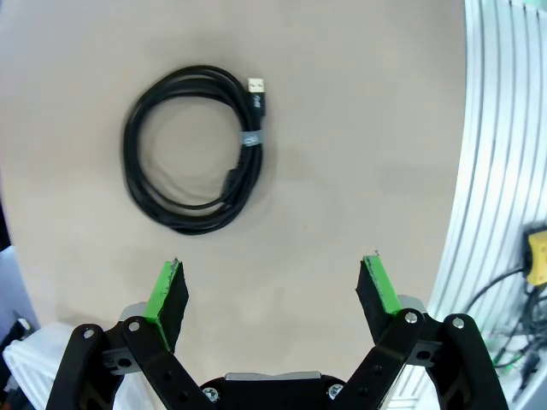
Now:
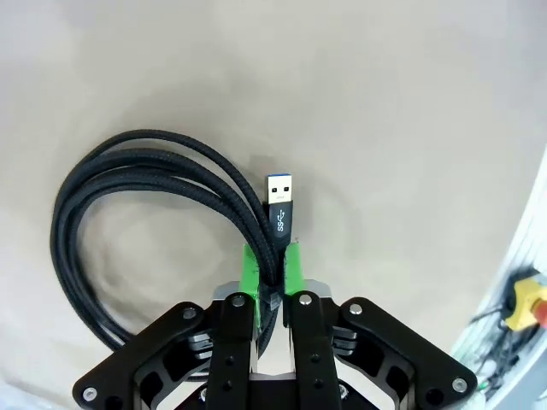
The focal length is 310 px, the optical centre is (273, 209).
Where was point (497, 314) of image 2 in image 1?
[520, 276]
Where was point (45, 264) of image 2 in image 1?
[110, 161]
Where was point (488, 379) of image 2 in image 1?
[520, 351]
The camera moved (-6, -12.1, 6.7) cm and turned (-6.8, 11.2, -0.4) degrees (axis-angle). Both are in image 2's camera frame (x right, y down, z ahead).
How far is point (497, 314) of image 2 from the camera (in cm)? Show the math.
Same point in image 1: (520, 276)
Lens distortion: too large to triangulate
Depth ≈ 43.2 cm
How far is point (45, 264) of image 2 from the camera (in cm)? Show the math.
Same point in image 1: (110, 161)
Lens distortion: too large to triangulate
Depth ≈ 17.4 cm
